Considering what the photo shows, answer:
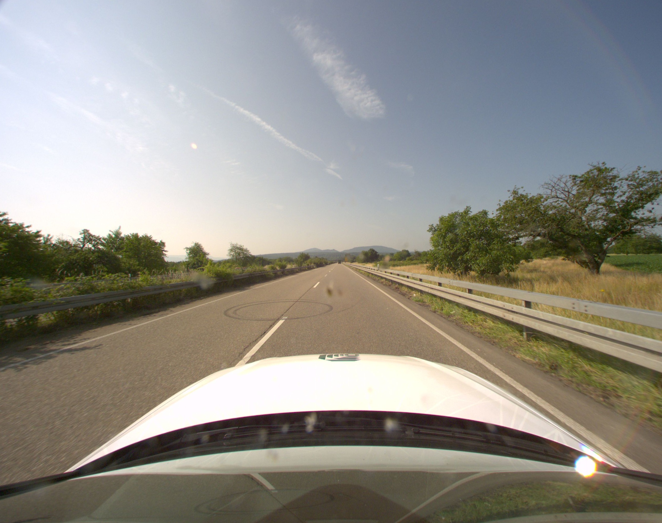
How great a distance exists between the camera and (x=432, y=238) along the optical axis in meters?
24.8

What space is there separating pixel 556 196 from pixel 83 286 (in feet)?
99.4

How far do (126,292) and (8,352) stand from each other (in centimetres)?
365

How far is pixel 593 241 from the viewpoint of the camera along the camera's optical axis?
22.8 m

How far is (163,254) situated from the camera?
136 feet

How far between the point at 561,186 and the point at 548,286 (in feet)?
38.7

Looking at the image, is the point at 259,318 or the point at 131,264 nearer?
the point at 259,318

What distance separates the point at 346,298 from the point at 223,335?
19.1 ft

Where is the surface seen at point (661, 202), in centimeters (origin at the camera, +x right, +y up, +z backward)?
(2827, 489, -2152)

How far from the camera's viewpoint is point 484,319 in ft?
19.7

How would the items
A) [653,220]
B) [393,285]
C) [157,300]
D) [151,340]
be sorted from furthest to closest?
[653,220] > [393,285] > [157,300] > [151,340]

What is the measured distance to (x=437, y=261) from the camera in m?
26.1

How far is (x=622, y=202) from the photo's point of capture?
20.0 metres

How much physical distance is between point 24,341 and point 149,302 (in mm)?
3745

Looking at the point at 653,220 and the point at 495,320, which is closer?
the point at 495,320

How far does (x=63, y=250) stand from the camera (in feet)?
87.2

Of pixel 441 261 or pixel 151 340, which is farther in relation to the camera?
pixel 441 261

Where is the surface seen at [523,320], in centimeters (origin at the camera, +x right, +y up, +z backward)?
(318, -102, -418)

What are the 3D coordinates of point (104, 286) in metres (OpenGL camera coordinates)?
(-6.86, -0.78, -7.35)

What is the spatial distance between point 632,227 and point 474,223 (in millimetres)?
13339

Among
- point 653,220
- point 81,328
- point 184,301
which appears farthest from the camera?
point 653,220

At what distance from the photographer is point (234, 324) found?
6.23 m

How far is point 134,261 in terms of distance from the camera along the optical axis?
36.7m
